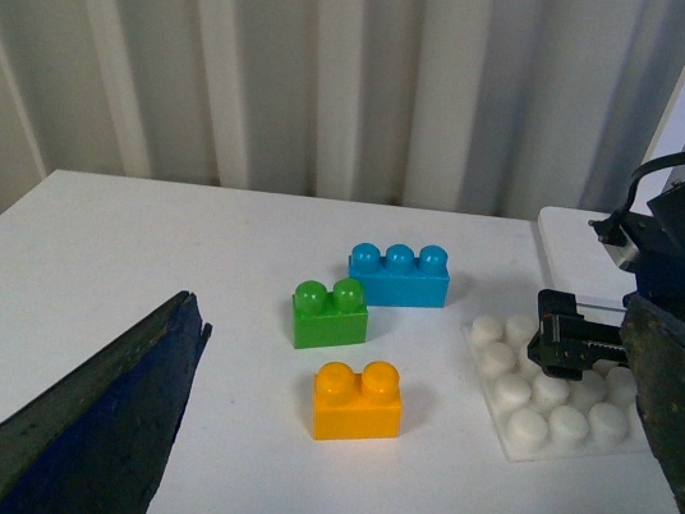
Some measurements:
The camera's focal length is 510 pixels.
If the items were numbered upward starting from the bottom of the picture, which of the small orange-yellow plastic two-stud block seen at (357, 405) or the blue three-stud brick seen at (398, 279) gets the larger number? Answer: the blue three-stud brick
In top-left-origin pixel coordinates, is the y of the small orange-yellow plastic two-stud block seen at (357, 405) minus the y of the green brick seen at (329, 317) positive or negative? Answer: positive
